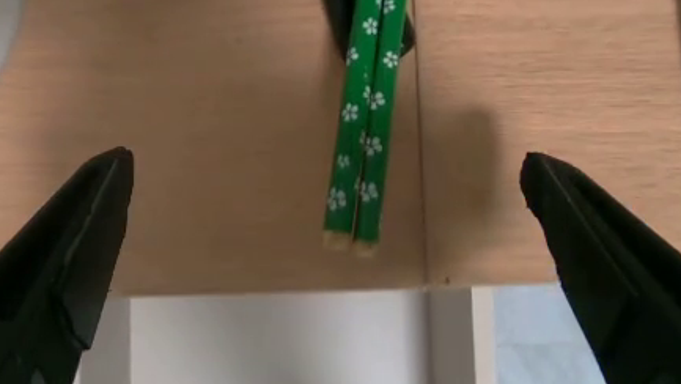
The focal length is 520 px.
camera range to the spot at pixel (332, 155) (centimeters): 14.7
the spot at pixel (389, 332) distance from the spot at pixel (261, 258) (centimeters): 43.3
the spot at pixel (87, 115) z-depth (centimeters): 14.0
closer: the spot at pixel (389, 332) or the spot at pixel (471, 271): spot at pixel (471, 271)
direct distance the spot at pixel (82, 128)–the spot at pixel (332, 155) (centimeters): 7.1
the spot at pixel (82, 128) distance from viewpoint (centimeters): 13.9
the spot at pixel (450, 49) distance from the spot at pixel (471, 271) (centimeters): 6.3
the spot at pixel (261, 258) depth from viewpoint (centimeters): 14.3
